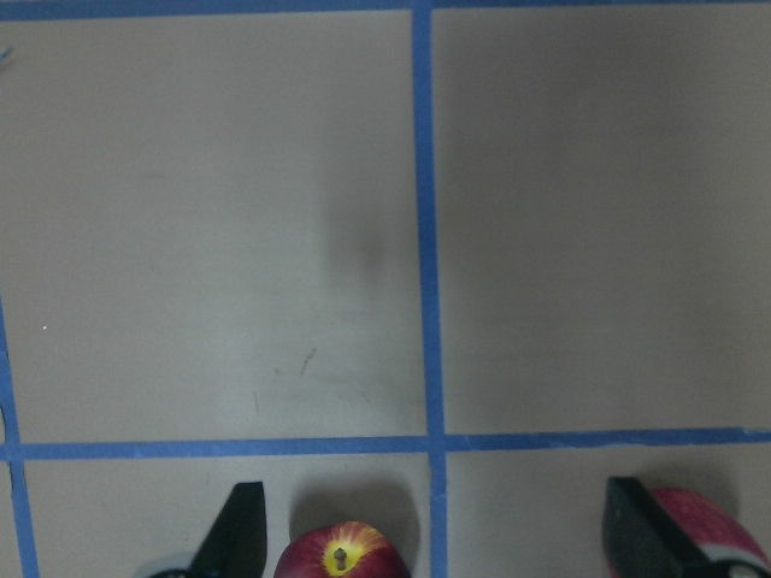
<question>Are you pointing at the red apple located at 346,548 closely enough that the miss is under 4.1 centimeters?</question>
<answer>no</answer>
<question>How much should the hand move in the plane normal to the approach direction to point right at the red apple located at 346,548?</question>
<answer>3.5 centimeters to the left; 8.9 centimeters down</answer>
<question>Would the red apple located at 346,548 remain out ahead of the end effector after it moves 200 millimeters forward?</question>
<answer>no</answer>
